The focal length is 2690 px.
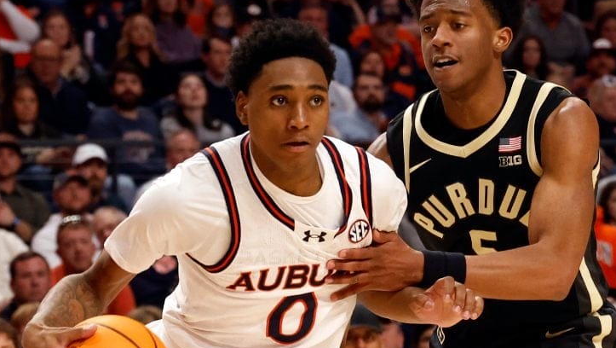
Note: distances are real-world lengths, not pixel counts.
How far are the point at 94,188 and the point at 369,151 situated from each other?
1130cm

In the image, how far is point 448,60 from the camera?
10.1 m

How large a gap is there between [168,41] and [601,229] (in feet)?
22.2

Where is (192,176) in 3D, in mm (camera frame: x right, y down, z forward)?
(-382, 7, 8851)

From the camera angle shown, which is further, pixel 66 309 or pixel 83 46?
pixel 83 46

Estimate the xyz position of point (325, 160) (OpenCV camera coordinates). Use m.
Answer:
(0.06, -0.05, 9.25)

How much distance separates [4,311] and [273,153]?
10.4 metres

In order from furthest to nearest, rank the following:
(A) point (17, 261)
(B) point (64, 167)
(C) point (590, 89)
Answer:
(C) point (590, 89) > (B) point (64, 167) > (A) point (17, 261)

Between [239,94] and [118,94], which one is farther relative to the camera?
[118,94]

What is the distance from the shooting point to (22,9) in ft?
85.0

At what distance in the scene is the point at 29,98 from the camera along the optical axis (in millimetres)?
22659

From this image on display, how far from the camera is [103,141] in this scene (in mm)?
22219

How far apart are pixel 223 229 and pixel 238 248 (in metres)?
0.08

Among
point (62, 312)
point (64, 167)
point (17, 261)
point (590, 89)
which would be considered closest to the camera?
point (62, 312)

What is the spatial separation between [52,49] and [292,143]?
15.2 metres

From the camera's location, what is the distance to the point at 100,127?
23861 mm

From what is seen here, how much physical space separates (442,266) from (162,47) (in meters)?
17.7

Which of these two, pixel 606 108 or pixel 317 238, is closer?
pixel 317 238

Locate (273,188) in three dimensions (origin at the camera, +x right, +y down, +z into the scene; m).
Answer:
(-0.12, 0.05, 9.00)

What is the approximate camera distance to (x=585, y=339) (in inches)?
399

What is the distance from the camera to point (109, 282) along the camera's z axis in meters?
9.00

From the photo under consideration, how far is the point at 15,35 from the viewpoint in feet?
83.9

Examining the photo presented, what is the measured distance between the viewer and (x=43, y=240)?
68.5 ft
